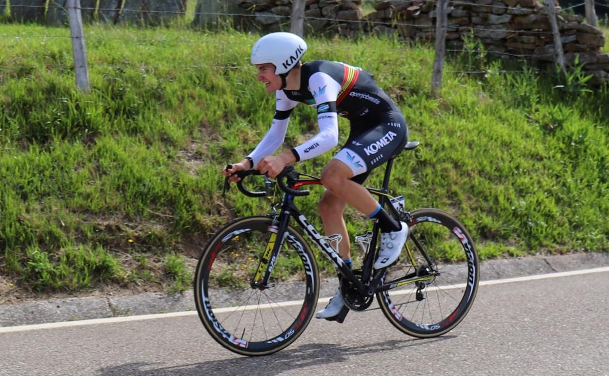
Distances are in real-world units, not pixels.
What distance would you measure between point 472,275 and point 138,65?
24.2 ft

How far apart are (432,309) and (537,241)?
443 cm

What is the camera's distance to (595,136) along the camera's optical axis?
18937 mm

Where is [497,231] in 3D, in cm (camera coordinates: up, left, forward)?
(-43, -191, 1543)

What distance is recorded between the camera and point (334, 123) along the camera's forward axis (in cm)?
924

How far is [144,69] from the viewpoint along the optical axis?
17281 mm

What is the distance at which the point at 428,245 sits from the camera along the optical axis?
13.3 meters

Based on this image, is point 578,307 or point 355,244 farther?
point 355,244

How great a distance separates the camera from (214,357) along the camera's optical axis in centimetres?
955

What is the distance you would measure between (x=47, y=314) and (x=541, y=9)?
12230mm

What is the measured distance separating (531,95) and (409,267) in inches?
386

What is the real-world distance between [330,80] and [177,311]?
293cm

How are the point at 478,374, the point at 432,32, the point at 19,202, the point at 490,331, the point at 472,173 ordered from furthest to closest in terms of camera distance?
the point at 432,32 > the point at 472,173 > the point at 19,202 > the point at 490,331 > the point at 478,374

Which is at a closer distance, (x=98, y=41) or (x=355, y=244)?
(x=355, y=244)

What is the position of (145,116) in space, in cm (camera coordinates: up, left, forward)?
(71, 160, 1577)

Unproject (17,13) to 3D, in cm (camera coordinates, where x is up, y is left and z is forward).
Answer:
(316, 522, 2845)

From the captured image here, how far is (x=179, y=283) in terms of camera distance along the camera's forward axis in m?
12.3

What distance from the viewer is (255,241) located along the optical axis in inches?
409

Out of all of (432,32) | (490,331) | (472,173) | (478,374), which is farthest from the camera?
(432,32)

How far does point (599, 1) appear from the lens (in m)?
56.9

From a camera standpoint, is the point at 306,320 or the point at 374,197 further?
the point at 374,197

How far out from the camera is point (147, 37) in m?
20.2

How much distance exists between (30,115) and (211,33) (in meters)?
6.52
